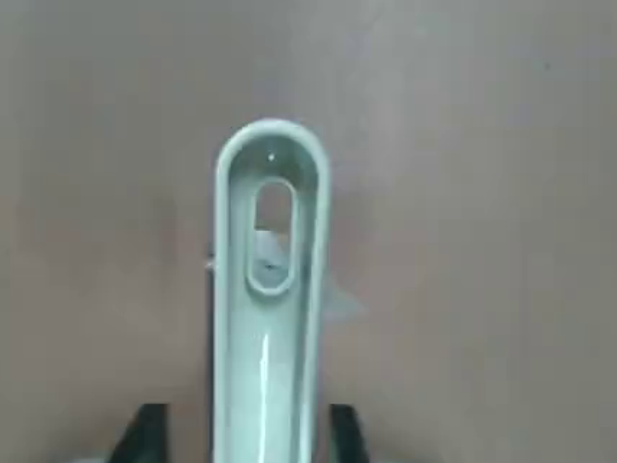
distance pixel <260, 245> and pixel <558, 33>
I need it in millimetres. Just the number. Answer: 158
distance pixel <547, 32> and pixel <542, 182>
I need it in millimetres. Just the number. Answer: 64
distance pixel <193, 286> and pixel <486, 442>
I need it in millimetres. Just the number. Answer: 139
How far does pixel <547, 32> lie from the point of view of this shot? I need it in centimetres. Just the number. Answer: 24.5
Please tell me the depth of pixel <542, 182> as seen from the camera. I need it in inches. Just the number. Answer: 9.5
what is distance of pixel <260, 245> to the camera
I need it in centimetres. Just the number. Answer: 20.3
